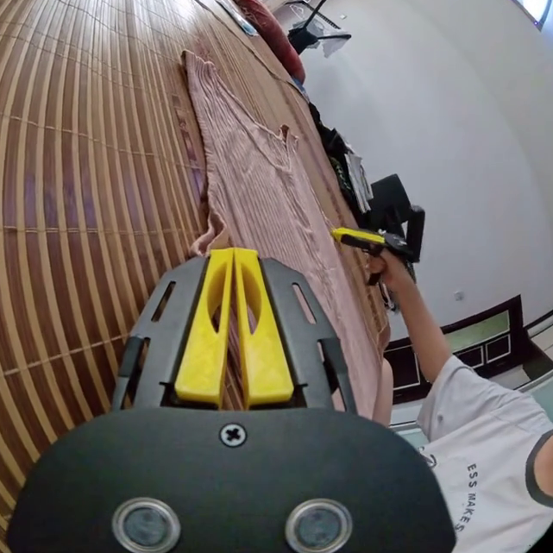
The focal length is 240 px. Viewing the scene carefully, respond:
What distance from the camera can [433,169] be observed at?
2.900m

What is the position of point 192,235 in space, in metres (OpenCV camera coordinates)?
(-0.095, -0.046, 0.263)

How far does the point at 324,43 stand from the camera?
2.382 metres

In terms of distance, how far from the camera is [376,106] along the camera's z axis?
2958 millimetres

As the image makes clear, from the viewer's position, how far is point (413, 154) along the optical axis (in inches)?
116.91

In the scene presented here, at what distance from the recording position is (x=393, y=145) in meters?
3.045

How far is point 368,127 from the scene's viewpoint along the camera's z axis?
3109 millimetres

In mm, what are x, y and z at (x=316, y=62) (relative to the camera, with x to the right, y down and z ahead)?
(832, -3479, 3053)

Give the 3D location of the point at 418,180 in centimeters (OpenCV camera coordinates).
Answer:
(210.2, -129.4, 304.6)

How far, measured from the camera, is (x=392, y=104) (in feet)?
9.367

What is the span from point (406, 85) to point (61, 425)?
172.73 inches

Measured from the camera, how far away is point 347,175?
117.2 centimetres

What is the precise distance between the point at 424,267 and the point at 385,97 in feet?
8.457

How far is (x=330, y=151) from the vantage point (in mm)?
1153
